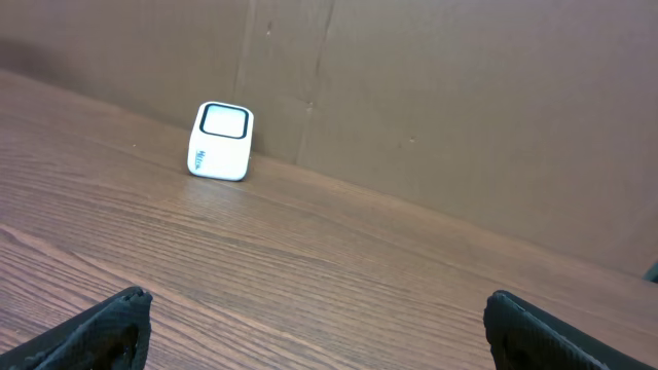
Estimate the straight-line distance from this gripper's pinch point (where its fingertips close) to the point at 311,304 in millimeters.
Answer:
264

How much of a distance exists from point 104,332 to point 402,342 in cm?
30.8

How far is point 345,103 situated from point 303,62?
4.04 inches

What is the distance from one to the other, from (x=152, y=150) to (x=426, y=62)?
475mm

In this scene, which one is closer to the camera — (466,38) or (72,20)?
(466,38)

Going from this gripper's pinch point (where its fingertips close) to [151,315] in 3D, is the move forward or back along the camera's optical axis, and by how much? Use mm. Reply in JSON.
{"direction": "forward", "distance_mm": 191}

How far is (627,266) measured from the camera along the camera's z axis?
59.0 centimetres

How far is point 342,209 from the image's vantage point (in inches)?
21.38

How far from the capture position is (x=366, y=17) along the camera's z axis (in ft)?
1.755

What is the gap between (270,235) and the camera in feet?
1.412

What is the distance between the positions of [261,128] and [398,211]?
0.302 m

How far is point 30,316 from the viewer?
0.848 ft

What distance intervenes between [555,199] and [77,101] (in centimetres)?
92.4

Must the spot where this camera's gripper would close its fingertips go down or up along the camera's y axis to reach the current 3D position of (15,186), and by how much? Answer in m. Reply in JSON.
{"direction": "up", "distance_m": 0.031}

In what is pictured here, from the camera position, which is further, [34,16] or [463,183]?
[34,16]

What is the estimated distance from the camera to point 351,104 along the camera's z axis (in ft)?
1.941

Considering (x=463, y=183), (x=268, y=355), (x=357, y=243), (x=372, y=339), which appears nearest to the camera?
(x=268, y=355)

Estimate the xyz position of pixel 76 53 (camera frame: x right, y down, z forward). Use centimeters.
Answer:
(-51.7, -26.9, 68.5)

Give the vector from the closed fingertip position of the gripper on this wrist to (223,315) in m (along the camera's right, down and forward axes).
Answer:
(-0.094, 0.086, 0.210)

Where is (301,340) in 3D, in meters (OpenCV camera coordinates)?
(-0.022, 0.142, 0.301)

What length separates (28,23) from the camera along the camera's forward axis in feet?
2.246

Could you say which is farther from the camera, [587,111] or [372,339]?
[587,111]

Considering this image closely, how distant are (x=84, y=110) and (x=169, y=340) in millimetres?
561

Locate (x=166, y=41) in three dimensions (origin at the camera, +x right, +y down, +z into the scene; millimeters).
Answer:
(-304, -270, 629)

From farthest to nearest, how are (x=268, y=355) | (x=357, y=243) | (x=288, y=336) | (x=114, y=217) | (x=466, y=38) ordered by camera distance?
(x=466, y=38) → (x=357, y=243) → (x=114, y=217) → (x=288, y=336) → (x=268, y=355)

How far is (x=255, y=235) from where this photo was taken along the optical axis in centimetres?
42.3

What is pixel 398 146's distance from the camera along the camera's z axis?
601 millimetres
